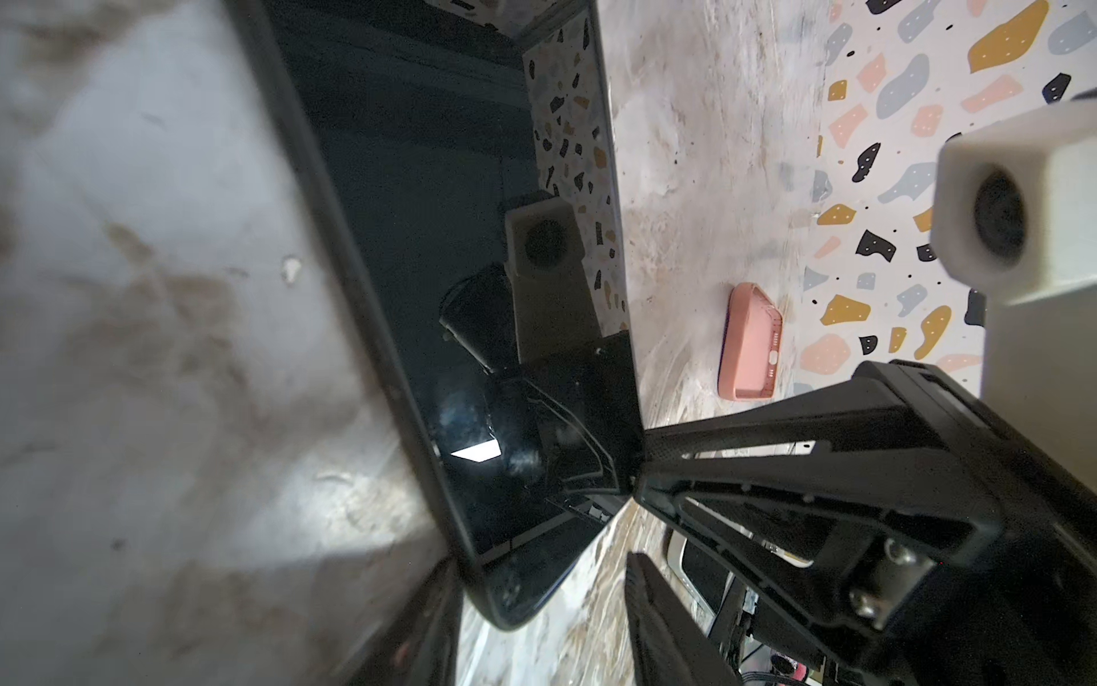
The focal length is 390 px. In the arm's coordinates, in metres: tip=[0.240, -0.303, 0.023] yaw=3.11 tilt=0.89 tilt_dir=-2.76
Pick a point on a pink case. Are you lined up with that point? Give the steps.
Pink case: pixel (760, 379)
Where the gripper would land if lowered vertically: (504, 563)
Error right in the image ~ 0.318 m
Error up in the image ~ -0.004 m
Image right, in the arm's axes = (cos(yaw), sin(yaw)) = (cos(3.11), sin(3.11)) = (-1.000, 0.032)
Image up, in the arm's axes = (-sin(yaw), cos(yaw)) = (-0.032, -1.000)
Move = error right * image right + error up * image up = 0.318 * (-1.000, 0.032) + (-0.004) * (-0.032, -1.000) = (-0.318, 0.014) m
Goal = tip + move = (0.240, -0.303) + (-0.318, 0.014) = (-0.078, -0.289) m
Distance to move = sqrt((-0.318)**2 + 0.014**2) = 0.318 m
Lined up (within 0.02 m)? 0.318 >= 0.02, so no
